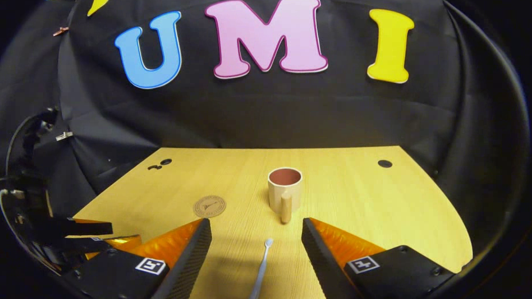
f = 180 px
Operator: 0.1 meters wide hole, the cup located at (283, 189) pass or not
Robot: yes
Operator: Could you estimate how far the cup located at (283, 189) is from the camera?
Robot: 0.356 meters
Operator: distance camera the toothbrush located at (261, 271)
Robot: 0.247 meters
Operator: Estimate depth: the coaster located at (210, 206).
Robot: 0.442 meters
